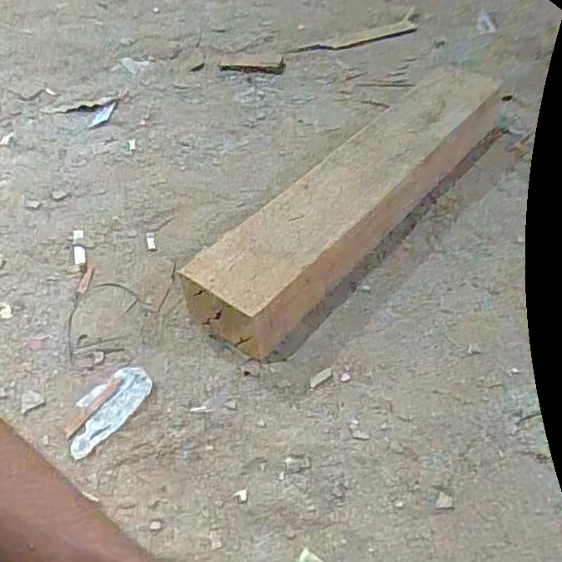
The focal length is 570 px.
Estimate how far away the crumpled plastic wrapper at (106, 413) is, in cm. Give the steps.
Edges: (69, 451), (152, 381)
Actual size ≈ 10.8 cm
Size in the image = √((152 − 69)² + (451 − 381)²) = 109 px
Depth = focal length × actual size / size in the image = 570 × 10.8 / 109 = 56.5 cm
